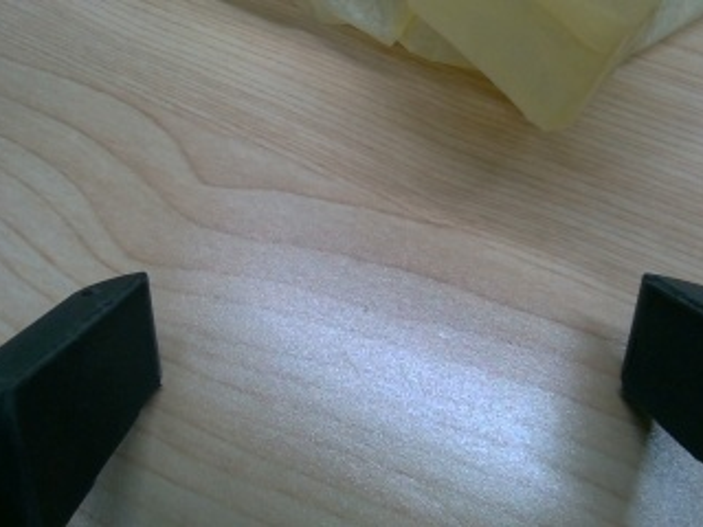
Is the surface at (537, 497) less than 20 centimetres from the camera? (yes/no) -> Yes
The surface at (293, 398) — depth? (in centimetres) -> The camera depth at the surface at (293, 398) is 9.7 centimetres.
whats closer to the camera the surface at (161, 295) or the surface at (99, 84) -> Depth-wise, of the surface at (161, 295) and the surface at (99, 84), the nearer is the surface at (161, 295).
